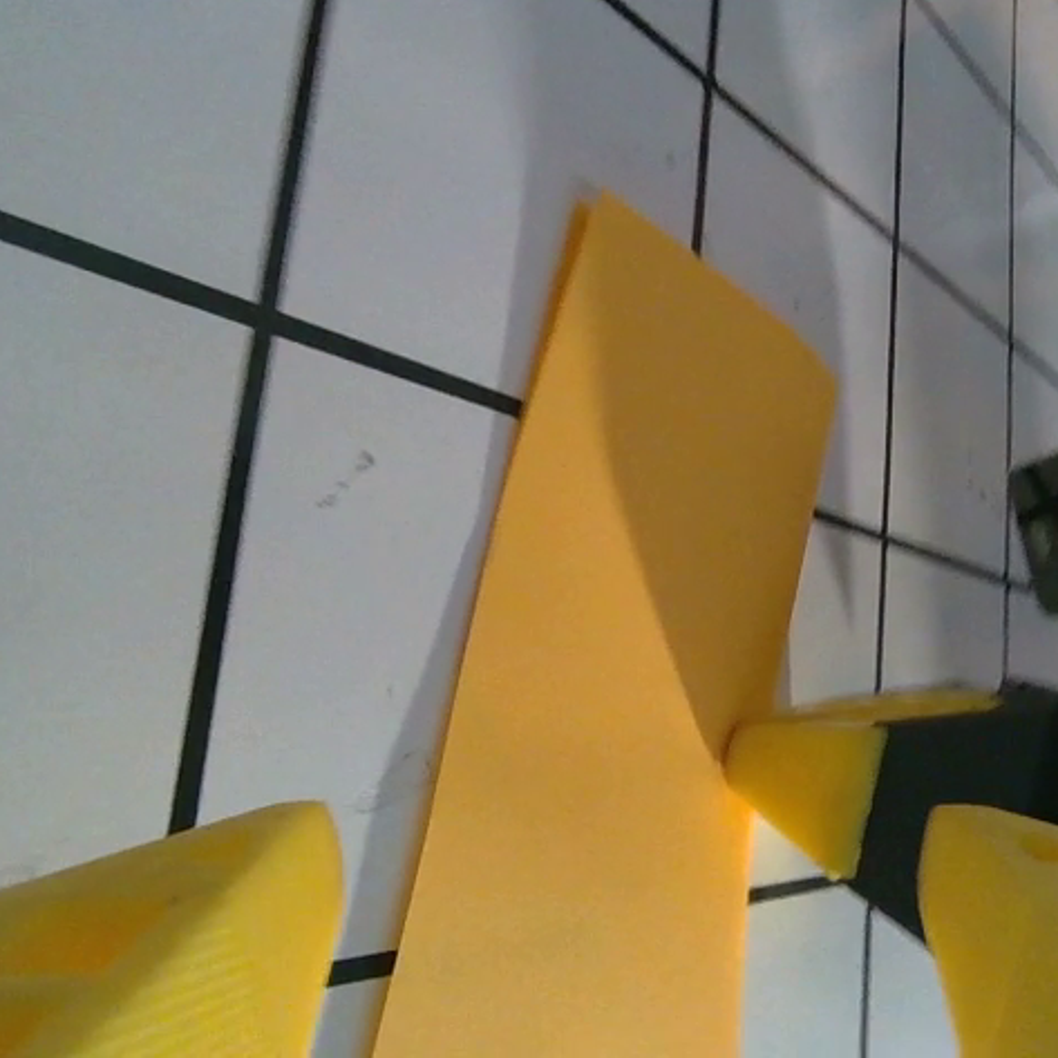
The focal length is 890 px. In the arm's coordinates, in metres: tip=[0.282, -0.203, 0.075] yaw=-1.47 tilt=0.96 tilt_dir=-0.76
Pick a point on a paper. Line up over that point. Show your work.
Paper: at (620, 634)
Going straight down, the gripper lands at: (314, 773)
Offset right in the image ≈ 0.068 m
Offset up in the image ≈ 0.021 m
Image right, in the arm's axes = (cos(yaw), sin(yaw)) = (cos(-1.47), sin(-1.47)) = (0.101, -0.995)
Image up, in the arm's axes = (-sin(yaw), cos(yaw)) = (0.995, 0.101)
Move = offset right · image right + offset up · image up = 0.068 · (0.101, -0.995) + 0.021 · (0.995, 0.101) = (0.028, -0.066) m
Target = tip + move = (0.282, -0.203) + (0.028, -0.066) = (0.310, -0.269) m
Distance to move = √(0.028² + (-0.066)²) = 0.072 m
Lined up before moving (within 0.02 m)? 0.072 ≥ 0.02, so no
